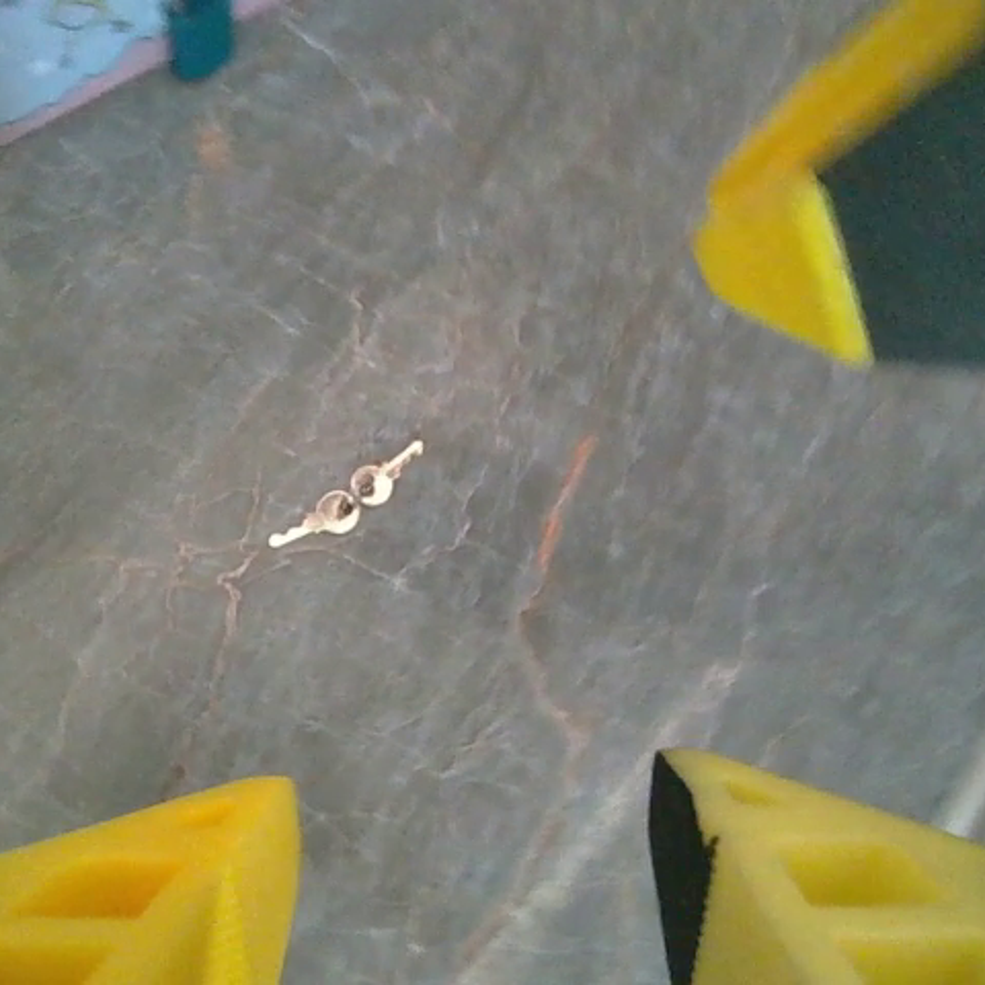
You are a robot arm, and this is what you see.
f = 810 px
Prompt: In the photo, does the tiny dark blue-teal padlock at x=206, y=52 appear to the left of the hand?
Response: yes

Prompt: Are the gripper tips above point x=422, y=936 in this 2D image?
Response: Yes.

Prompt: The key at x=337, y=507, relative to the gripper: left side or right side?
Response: My answer: left.

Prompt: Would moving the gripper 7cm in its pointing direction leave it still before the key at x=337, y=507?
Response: yes

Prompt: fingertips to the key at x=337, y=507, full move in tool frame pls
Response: Go 4.4cm to the left, 4.6cm down and 16.4cm forward.

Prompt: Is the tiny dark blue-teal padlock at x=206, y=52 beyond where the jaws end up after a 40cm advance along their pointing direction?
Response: no

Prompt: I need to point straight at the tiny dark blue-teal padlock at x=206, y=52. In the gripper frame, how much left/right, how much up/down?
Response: It's 9.4cm to the left and 8.9cm up.

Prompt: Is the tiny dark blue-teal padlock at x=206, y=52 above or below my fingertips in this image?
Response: The tiny dark blue-teal padlock at x=206, y=52 appears above the fingertips in the image.

